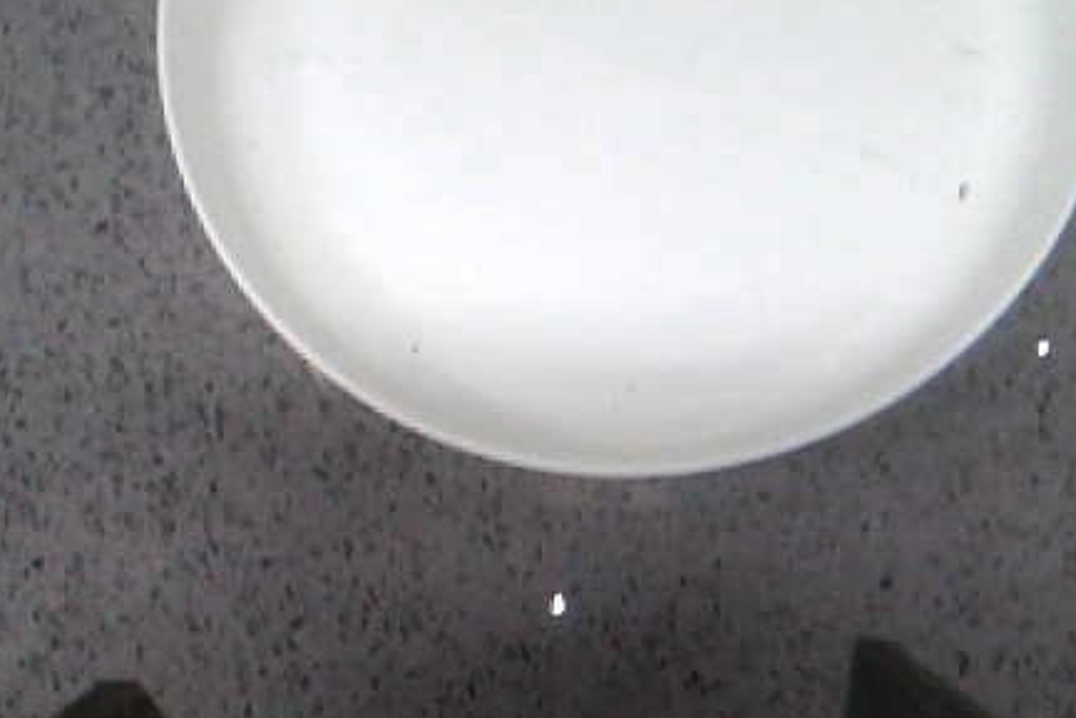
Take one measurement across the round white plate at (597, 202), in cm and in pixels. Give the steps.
True size ≈ 16.3 cm
Opposite edges: (195, 204), (1072, 204)
Apparent size = 1072 - 195 = 877 px
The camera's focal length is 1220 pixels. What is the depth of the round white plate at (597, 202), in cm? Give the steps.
Distance = focal length * true size / apparent size = 1220 * 16.3 / 877 = 22.7 cm
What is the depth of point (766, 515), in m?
0.234
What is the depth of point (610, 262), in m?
0.246
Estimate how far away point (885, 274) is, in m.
0.240
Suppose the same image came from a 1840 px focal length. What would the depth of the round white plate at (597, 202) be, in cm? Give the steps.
Distance = focal length * true size / apparent size = 1840 * 16.3 / 877 = 34.2 cm
